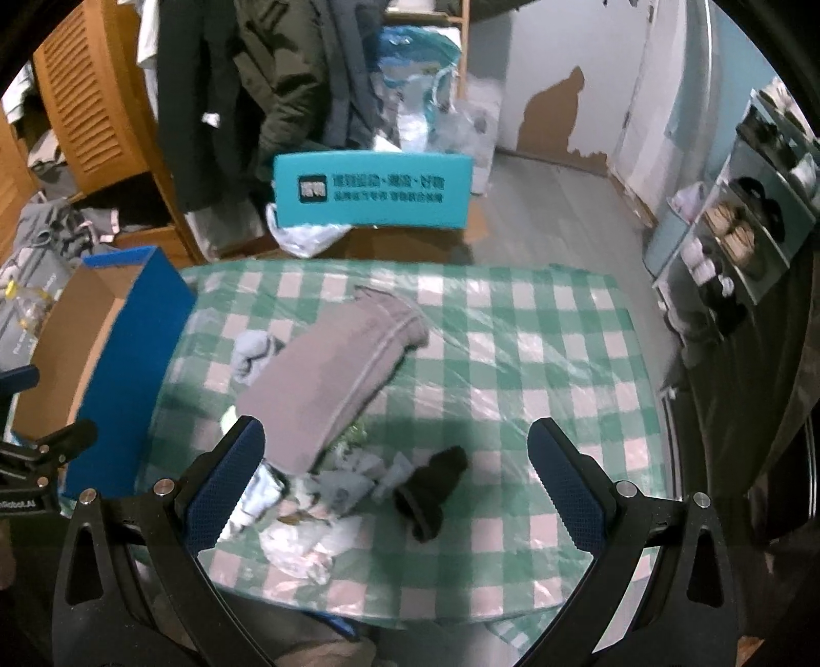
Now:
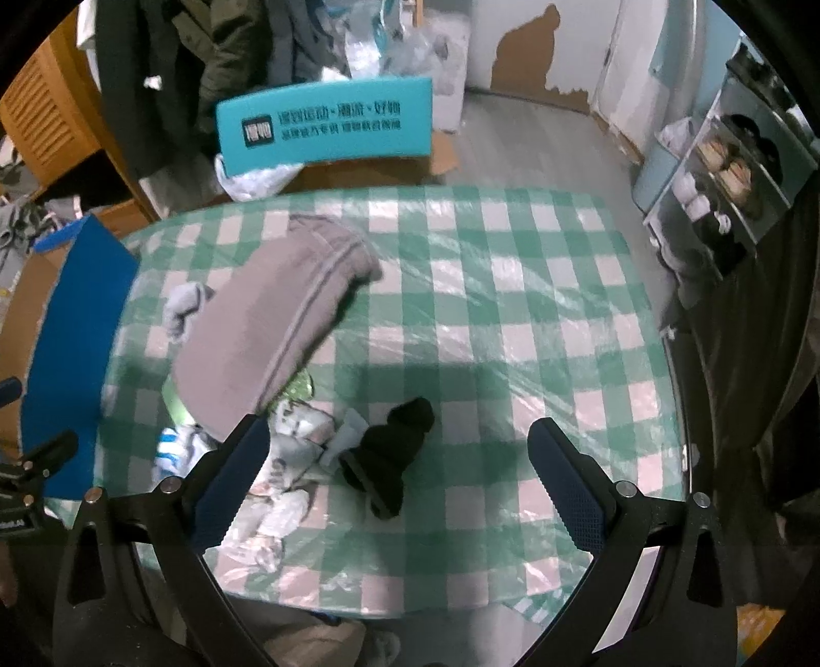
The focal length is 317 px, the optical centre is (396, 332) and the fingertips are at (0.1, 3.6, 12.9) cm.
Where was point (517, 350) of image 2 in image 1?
[534, 411]
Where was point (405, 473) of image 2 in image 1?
[443, 505]
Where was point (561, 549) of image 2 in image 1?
[563, 571]
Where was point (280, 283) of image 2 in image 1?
[350, 346]
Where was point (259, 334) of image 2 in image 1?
[329, 387]
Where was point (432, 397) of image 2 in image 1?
[465, 446]
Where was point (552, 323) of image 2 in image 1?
[564, 389]
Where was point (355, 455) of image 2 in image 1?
[409, 489]
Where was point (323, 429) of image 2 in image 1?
[377, 467]
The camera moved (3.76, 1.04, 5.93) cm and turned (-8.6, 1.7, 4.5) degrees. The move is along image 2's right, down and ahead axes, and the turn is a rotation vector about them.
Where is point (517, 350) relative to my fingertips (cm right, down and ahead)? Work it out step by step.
Match in image 1: (534, 411)
Lens distortion: small
Without the rotation = (534, 411) rotated by (8.6, -1.7, -4.5) degrees = (524, 351)
Parallax in x = 524 - 517 = 7 px, too small to triangulate
Depth by eye: about 26.8 cm
Right of the camera: about 10.7 cm
Down from the camera: about 1.6 cm
Offset = (right, down, depth) - fingertips = (10.7, 1.6, 26.8) - (0.1, 3.6, 12.9) = (10.6, -2.0, 13.9) cm
Between the fingers? no
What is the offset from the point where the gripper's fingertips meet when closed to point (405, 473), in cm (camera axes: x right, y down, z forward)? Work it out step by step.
Match in image 1: (443, 505)
Lens distortion: too large to triangulate
Depth by eye: about 22.7 cm
Right of the camera: about 0.6 cm
Down from the camera: about 10.8 cm
Offset = (right, down, depth) - fingertips = (0.6, 10.8, 22.7) - (0.1, 3.6, 12.9) = (0.5, 7.2, 9.8) cm
Between the fingers? no
